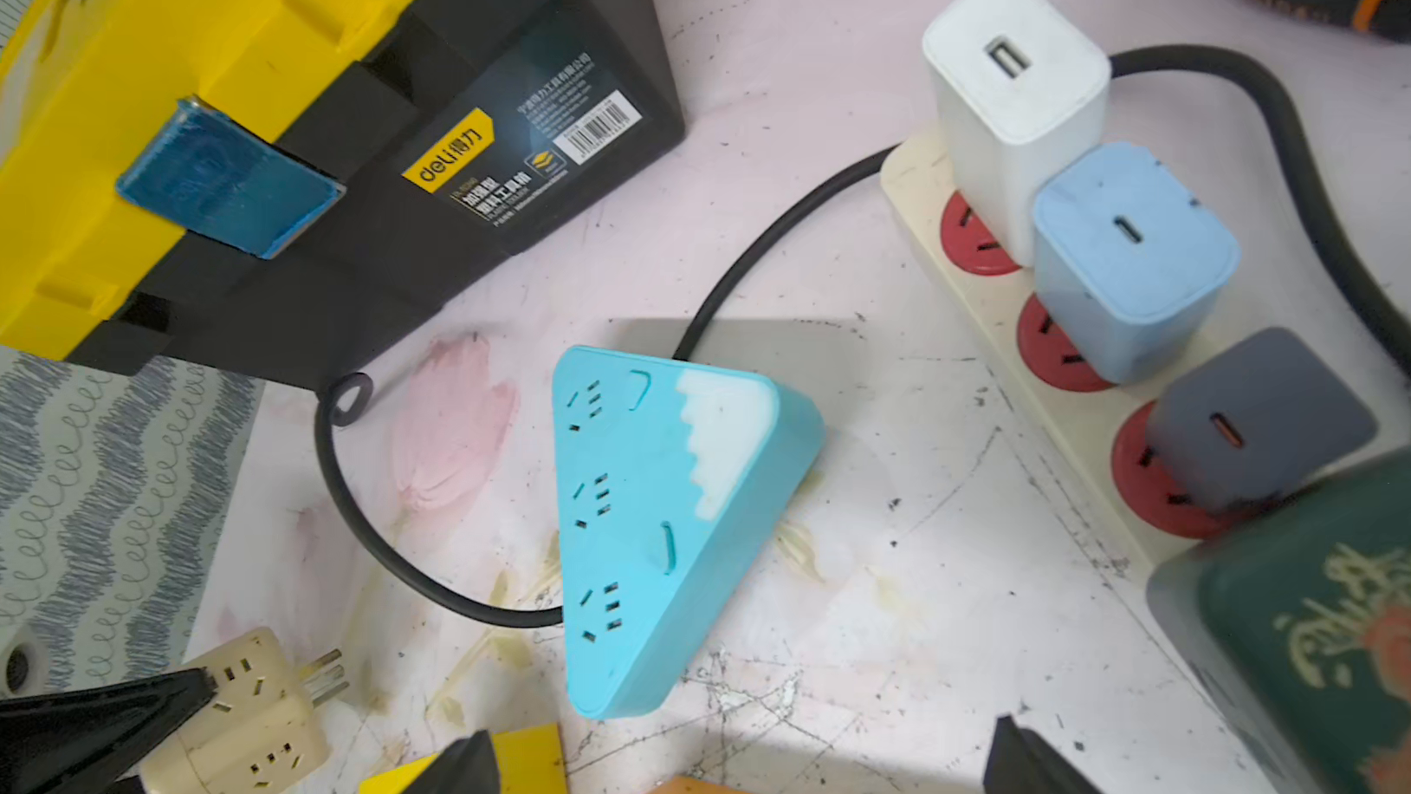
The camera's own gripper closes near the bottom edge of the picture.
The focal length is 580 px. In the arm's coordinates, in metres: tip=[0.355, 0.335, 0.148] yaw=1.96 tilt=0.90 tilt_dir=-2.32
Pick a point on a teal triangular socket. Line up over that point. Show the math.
Teal triangular socket: at (659, 519)
Spot straight below the gripper: (911, 704)
Offset right in the picture ≈ -0.075 m
Offset up in the picture ≈ 0.059 m
Picture right, in the arm's axes = (cos(yaw), sin(yaw)) = (cos(1.96), sin(1.96)) = (-0.379, 0.925)
Picture up, in the arm's axes = (-sin(yaw), cos(yaw)) = (-0.925, -0.379)
Move = offset right × picture right + offset up × picture up = -0.075 × (-0.379, 0.925) + 0.059 × (-0.925, -0.379) = (-0.026, -0.092) m
New position = tip + move = (0.355, 0.335) + (-0.026, -0.092) = (0.329, 0.243) m
Distance to move = √((-0.026)² + (-0.092)²) = 0.096 m
Lined up before the move (within 0.02 m)? 0.096 ≥ 0.02, so no
